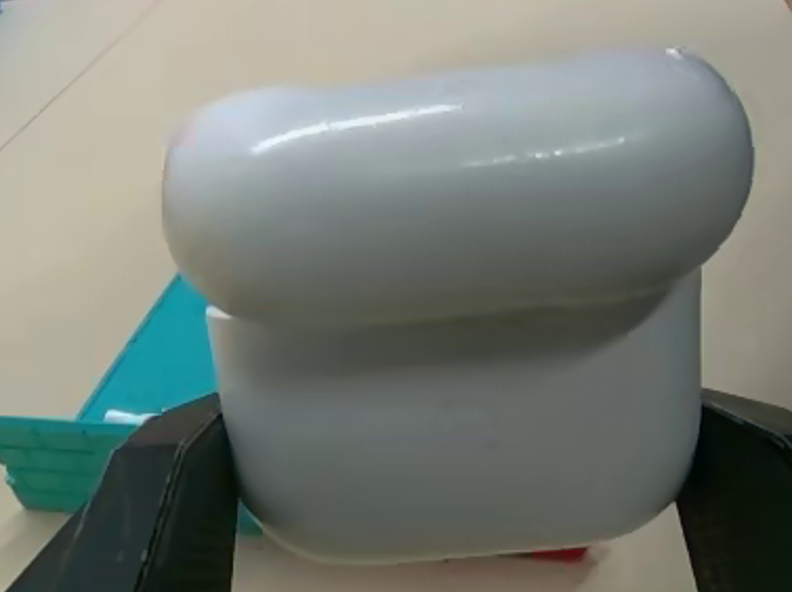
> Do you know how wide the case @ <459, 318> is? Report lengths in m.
0.048 m or so.
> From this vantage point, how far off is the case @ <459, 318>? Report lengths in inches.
I'd estimate 3.0 in.
